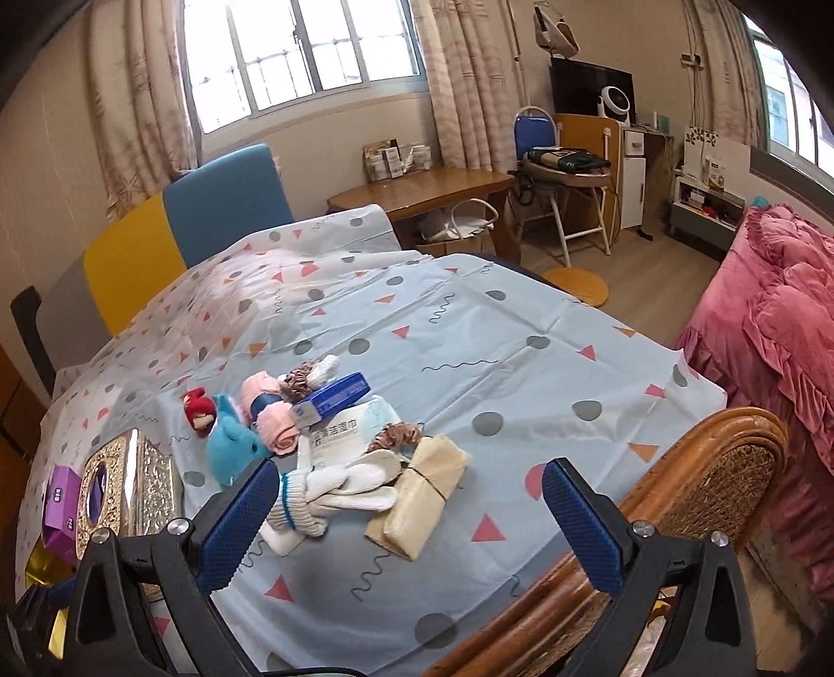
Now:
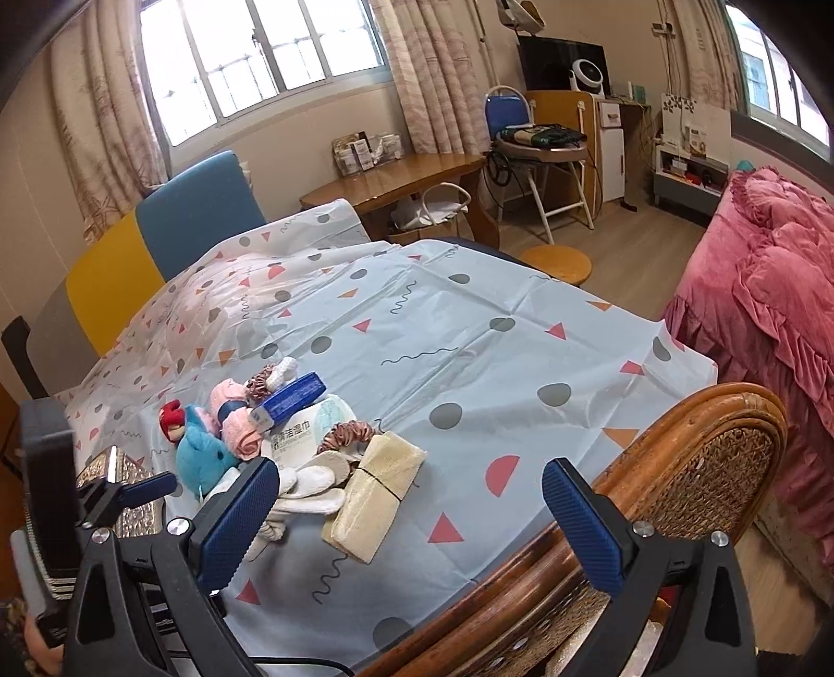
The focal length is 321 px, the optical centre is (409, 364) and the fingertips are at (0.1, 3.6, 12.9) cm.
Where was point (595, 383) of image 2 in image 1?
[622, 402]
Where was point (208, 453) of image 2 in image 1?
[244, 444]
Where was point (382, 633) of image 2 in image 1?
[424, 629]
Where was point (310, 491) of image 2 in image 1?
[362, 488]
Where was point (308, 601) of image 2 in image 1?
[347, 597]
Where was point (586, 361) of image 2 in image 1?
[614, 382]
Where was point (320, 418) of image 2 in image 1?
[368, 418]
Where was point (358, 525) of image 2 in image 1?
[411, 522]
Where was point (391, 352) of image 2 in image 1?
[431, 360]
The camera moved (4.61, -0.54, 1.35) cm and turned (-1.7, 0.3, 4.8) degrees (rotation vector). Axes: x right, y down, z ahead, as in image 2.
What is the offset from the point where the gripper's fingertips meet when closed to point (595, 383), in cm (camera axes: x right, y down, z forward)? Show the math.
Same point in image 1: (622, 402)
Lens distortion: too large to triangulate
Estimated depth ≈ 26.2 cm
Right of the camera ≈ 17.3 cm
Down from the camera ≈ 1.8 cm
From the fingertips = (right, down, depth) - fingertips = (17.3, 1.8, 26.2) - (0.1, 3.6, 12.9) = (17.2, -1.8, 13.3) cm
Between the fingers? no
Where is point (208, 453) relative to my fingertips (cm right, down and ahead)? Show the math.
Same point in image 1: (244, 444)
Lens distortion: too large to triangulate
Estimated depth ≈ 27.5 cm
Right of the camera ≈ -20.7 cm
Down from the camera ≈ 9.2 cm
From the fingertips = (right, down, depth) - fingertips = (-20.7, 9.2, 27.5) - (0.1, 3.6, 12.9) = (-20.8, 5.6, 14.6) cm
Between the fingers? no
